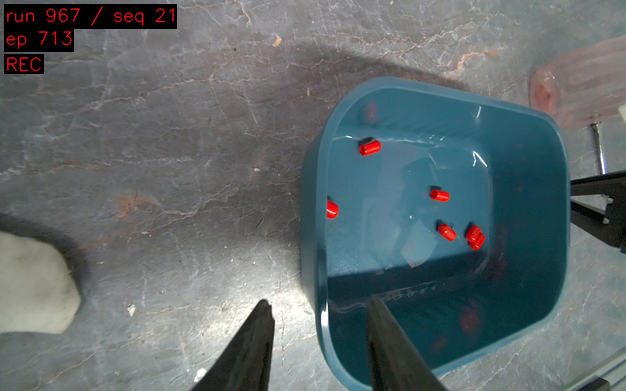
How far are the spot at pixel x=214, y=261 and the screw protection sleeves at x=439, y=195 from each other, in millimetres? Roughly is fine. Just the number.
201
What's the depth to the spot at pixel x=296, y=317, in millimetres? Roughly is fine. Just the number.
167
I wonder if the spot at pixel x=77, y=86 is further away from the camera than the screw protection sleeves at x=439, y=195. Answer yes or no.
No.
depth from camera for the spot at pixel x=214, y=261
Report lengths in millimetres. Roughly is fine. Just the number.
145
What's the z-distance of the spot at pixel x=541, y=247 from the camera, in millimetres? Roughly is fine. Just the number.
206
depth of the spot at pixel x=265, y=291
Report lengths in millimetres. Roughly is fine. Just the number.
158
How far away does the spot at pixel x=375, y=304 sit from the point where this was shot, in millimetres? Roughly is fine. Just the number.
89
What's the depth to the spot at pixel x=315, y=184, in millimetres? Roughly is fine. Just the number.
105
